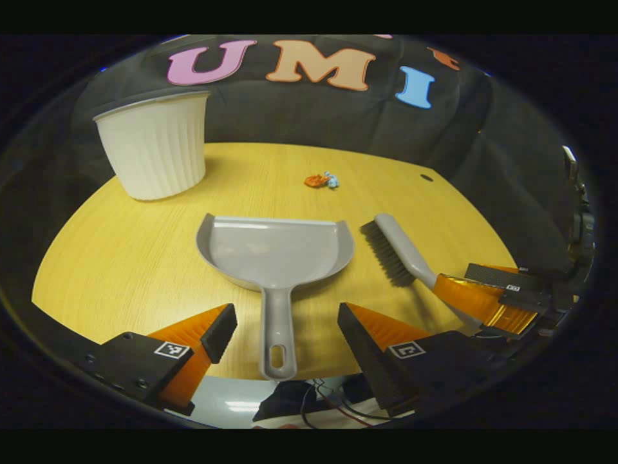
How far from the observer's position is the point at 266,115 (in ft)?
1.822

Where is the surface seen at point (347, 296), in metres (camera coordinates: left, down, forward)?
(-0.050, 0.091, 0.242)

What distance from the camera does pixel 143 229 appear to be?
25.5 cm

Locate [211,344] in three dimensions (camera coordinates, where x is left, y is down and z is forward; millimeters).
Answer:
(56, 76, 94)

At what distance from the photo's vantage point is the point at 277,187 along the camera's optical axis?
419mm

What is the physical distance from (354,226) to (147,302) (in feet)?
1.130

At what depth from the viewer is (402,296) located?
25.3 cm

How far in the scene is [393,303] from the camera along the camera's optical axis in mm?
243

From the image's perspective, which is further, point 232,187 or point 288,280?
point 232,187

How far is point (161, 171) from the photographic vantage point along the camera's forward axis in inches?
10.45

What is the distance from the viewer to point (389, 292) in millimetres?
256

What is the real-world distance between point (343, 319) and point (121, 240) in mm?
339

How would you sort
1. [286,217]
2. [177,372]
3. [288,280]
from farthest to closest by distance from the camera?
[286,217] → [288,280] → [177,372]

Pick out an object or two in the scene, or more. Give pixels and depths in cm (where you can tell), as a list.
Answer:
- white ribbed plastic bin [154, 151]: 22.8 cm
- grey plastic dustpan [274, 251]
- yellow wooden desktop [149, 258]: 21.7 cm

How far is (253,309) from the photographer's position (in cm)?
20.5

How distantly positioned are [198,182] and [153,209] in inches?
4.59

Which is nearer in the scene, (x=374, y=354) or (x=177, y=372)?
(x=177, y=372)

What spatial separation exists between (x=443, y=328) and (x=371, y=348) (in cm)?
22.0
